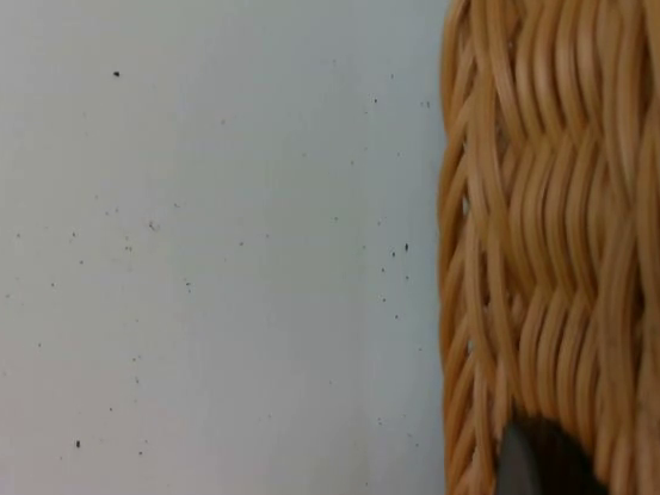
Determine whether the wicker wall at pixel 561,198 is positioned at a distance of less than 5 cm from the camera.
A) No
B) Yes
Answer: A)
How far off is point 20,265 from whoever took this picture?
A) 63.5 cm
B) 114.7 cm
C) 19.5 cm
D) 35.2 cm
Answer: C)
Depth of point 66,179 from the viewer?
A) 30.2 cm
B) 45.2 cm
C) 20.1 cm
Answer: C)
